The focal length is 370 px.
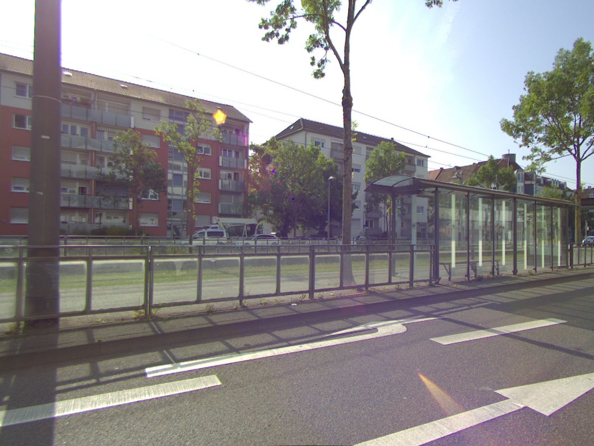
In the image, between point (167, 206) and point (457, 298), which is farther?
point (167, 206)

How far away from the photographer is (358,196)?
55.5 m

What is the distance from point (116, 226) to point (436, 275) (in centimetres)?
3268

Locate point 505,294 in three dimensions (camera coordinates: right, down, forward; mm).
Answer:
(4727, 1550, 8042)

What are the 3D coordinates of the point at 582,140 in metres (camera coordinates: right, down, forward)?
(11.20, -3.11, 13.83)

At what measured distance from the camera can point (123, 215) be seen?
127 feet

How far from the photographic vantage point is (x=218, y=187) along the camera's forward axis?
141 ft

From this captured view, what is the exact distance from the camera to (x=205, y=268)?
45.6 ft

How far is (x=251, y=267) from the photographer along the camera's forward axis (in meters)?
14.2

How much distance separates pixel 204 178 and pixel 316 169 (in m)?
14.9

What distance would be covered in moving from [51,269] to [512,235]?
11.9 m

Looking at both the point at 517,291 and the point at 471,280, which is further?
the point at 471,280

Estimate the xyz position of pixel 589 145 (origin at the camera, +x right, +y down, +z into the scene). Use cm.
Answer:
(1115, -284, 1343)

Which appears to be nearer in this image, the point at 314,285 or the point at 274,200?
the point at 314,285

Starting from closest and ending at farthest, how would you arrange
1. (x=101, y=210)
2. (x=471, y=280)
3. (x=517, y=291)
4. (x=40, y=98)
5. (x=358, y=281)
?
(x=40, y=98) < (x=358, y=281) < (x=517, y=291) < (x=471, y=280) < (x=101, y=210)

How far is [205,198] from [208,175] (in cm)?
257

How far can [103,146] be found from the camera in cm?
3626

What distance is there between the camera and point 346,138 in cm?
839

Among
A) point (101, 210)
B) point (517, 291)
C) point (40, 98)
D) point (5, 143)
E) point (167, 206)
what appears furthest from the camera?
point (167, 206)

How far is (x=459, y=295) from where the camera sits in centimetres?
787

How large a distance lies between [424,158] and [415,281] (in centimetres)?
6070

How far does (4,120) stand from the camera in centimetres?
3247

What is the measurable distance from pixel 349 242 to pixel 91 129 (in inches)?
1430
